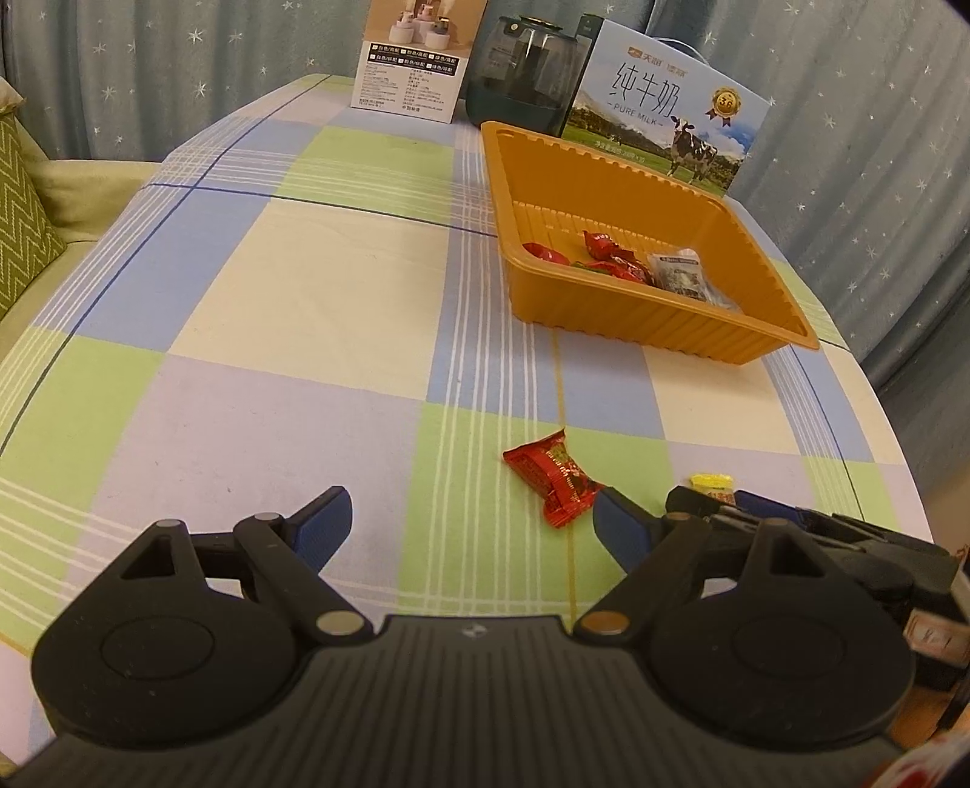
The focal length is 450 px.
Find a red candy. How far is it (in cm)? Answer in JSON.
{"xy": [551, 479], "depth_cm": 20.1}
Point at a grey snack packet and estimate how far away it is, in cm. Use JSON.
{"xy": [682, 274], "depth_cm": 32.9}
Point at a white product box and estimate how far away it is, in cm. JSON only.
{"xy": [418, 60], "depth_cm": 44.4}
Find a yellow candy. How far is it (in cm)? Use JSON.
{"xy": [712, 482], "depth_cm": 23.6}
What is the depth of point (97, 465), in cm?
15.6
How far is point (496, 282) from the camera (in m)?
0.31
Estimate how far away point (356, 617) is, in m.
0.06
